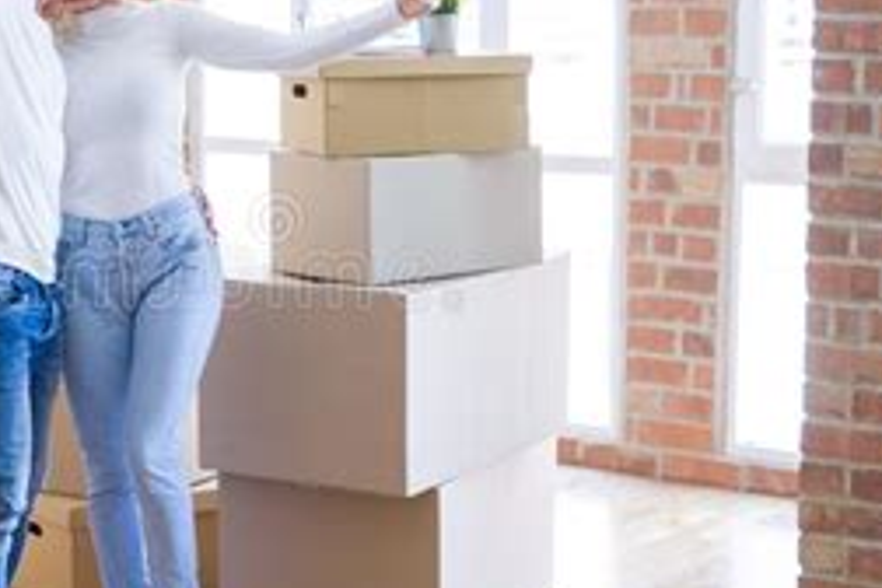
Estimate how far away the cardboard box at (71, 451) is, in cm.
459.0
